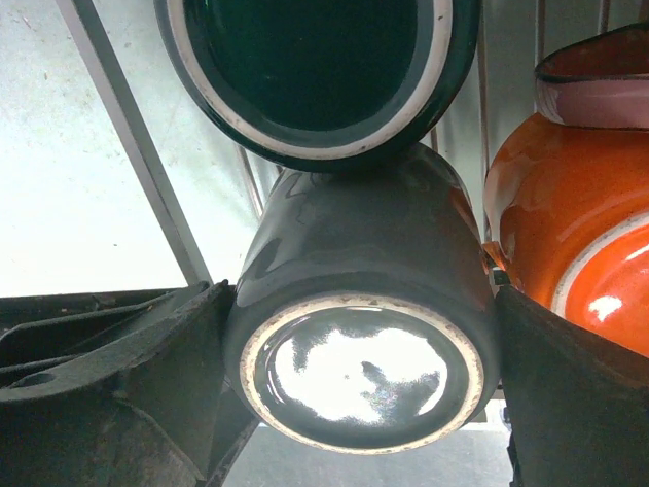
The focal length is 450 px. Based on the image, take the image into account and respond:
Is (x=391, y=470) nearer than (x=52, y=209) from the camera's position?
No

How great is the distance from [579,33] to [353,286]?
7.26 inches

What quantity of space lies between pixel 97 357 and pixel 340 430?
71mm

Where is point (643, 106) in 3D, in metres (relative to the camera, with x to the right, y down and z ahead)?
(0.084, -0.036, 0.108)

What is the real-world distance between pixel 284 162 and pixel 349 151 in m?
0.020

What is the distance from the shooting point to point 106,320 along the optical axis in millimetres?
182

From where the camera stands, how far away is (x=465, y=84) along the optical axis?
0.221m

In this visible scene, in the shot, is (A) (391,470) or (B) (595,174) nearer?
(B) (595,174)

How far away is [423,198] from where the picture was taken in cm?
13.1

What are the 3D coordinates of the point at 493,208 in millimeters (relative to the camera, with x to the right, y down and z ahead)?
(73, -15, 186)

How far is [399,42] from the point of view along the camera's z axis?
10.3 cm

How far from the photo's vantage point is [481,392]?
11.5cm

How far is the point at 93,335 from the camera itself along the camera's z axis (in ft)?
0.590

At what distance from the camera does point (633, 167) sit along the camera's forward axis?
118 millimetres

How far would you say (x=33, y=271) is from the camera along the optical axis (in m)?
0.373

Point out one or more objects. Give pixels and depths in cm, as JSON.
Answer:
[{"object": "dark teal mug", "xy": [311, 57], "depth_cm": 11.0}, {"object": "grey mug", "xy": [367, 293], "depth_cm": 10.4}]

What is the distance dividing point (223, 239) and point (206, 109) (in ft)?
0.643
